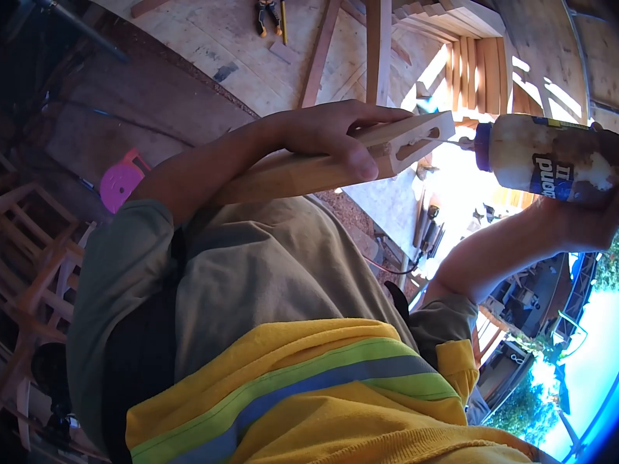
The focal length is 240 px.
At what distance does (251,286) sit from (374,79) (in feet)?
1.85

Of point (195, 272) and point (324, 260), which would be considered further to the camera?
point (324, 260)

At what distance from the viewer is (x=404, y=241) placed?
86.2cm

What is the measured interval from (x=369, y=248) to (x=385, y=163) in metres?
1.88

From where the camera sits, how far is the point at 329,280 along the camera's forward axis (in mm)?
275

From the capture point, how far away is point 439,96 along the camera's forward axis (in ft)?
2.16

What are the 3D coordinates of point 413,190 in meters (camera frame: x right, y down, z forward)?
(0.373, -0.147, 0.787)

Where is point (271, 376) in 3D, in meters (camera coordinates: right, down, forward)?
(-0.023, 0.092, 0.129)

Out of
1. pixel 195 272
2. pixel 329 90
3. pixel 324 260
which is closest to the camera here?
pixel 195 272

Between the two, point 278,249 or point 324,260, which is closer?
point 278,249

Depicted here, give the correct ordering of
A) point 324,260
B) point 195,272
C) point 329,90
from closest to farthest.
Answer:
point 195,272 → point 324,260 → point 329,90

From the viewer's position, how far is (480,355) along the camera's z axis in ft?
3.55

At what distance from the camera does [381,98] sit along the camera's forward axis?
0.51 m

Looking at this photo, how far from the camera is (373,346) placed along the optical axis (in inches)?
5.98

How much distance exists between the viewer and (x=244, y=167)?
0.891ft

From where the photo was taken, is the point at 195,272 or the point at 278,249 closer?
the point at 195,272

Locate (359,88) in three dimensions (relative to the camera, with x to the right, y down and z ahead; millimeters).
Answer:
(141, -388, 554)

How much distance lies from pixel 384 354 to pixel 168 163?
29.2 centimetres

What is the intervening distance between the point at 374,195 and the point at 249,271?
22.86 inches

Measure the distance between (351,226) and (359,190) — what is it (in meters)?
1.18

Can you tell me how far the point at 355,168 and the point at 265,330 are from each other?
0.14 metres

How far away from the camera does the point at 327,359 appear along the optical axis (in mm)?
148

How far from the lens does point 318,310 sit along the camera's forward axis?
0.716 feet
